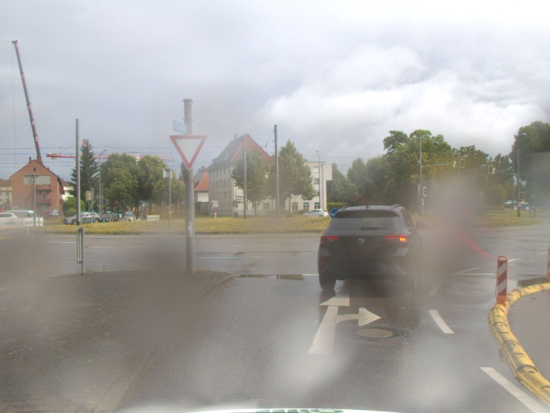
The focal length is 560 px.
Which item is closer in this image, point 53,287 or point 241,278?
point 53,287

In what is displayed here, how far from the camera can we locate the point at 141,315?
728cm

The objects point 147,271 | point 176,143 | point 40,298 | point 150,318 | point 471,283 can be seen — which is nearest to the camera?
point 150,318

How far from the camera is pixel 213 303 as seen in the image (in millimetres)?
9152

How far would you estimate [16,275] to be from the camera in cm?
1409

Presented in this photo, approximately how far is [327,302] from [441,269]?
1.96 meters

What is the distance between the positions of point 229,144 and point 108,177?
267cm

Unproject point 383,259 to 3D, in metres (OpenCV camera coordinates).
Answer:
(1.87, 0.87, 9.58)

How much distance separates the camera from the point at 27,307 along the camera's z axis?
8.25 metres

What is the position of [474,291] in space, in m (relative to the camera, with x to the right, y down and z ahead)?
(3.05, 1.24, 8.53)

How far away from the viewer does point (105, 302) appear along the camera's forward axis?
27.9 ft

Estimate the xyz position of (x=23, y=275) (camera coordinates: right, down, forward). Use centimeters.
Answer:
(-638, 167, 1406)

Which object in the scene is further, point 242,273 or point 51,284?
point 242,273

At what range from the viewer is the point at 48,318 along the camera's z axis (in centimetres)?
729

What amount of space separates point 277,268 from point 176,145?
3.85 metres

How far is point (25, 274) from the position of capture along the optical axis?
14.0 m

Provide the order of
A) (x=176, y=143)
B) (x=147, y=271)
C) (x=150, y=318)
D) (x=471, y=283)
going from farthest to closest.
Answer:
(x=147, y=271) → (x=176, y=143) → (x=471, y=283) → (x=150, y=318)

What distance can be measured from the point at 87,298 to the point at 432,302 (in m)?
5.54

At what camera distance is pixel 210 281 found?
10933 mm

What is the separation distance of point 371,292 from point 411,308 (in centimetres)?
70

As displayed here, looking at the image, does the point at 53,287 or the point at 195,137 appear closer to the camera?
the point at 53,287

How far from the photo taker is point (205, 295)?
9259 mm

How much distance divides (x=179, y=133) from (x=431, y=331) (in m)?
6.63
